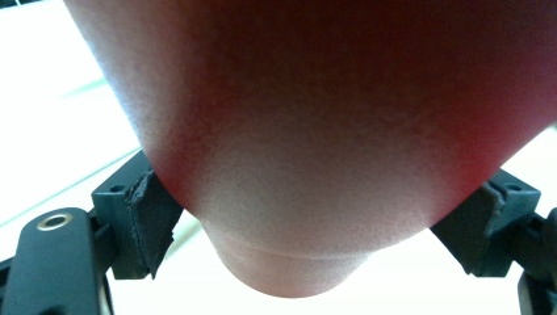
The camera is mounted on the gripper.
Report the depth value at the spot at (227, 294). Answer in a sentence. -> I'd say 176 millimetres.
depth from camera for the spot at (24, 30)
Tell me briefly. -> Roughly 312 millimetres from the viewpoint.
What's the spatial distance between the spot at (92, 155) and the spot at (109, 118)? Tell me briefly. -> Best guess: 39 millimetres.
